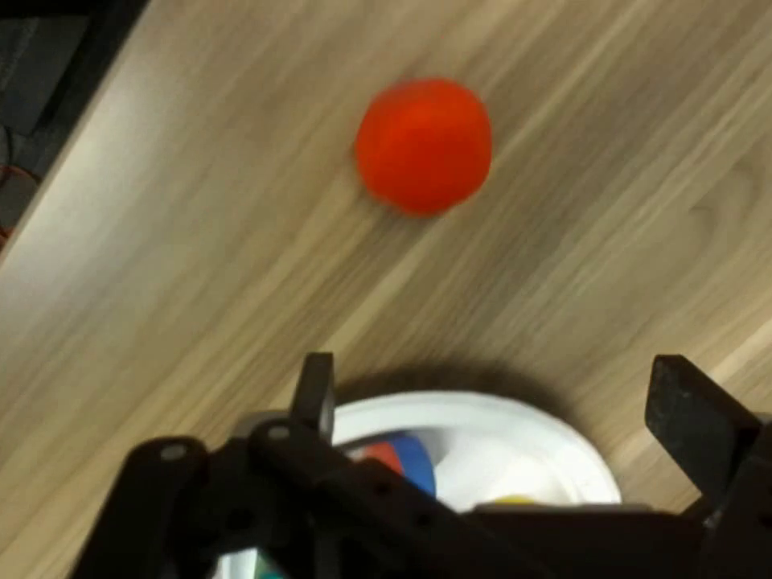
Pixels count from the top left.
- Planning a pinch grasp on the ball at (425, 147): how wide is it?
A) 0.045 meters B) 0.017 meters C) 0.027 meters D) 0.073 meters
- A)
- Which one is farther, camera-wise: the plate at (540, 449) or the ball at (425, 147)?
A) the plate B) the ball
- A)
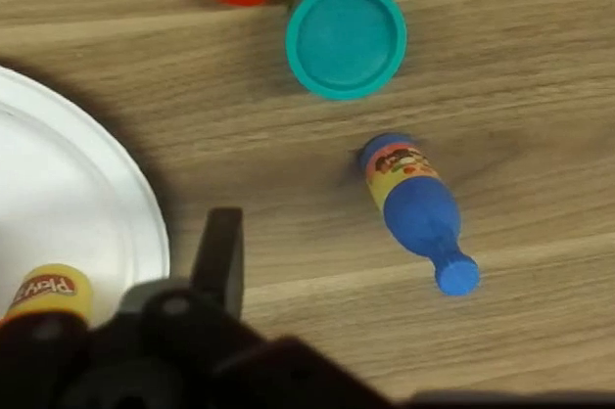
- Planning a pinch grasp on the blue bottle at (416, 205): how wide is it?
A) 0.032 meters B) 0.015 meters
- A)
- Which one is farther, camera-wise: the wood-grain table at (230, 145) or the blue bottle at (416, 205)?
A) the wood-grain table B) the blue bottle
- A)
